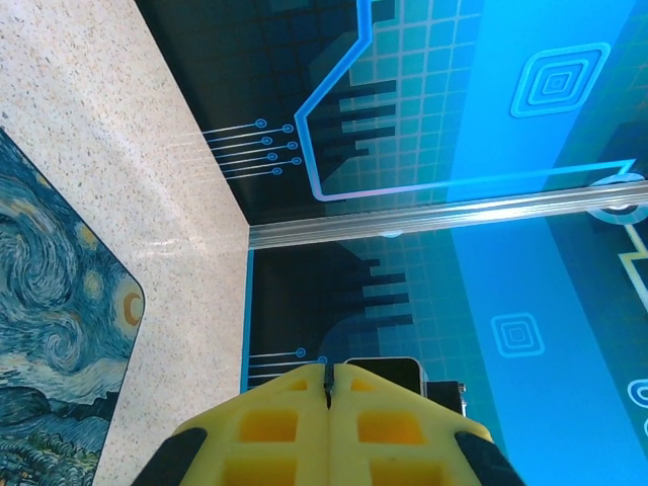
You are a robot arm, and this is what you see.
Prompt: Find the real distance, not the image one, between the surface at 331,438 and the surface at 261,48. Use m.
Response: 0.541

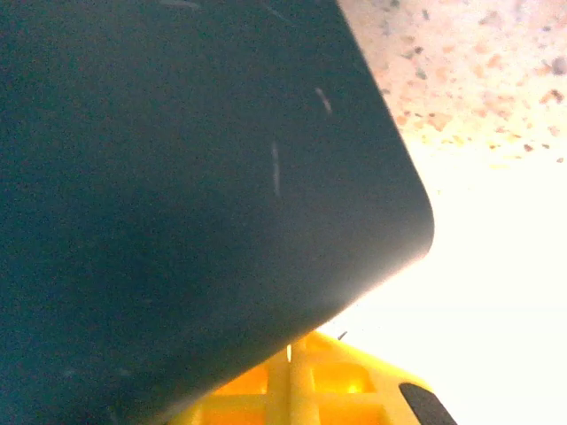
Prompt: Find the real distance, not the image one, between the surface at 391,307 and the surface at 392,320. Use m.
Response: 0.013

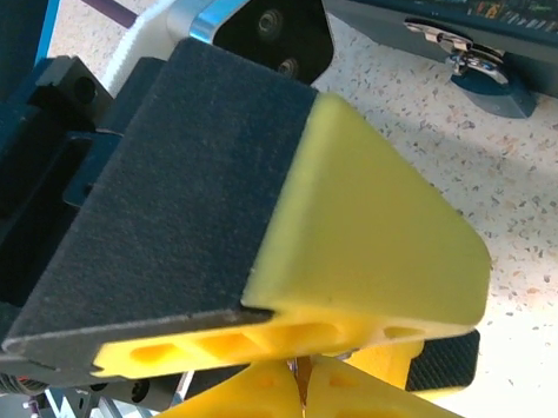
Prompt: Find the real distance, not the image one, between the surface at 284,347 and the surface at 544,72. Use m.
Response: 0.123

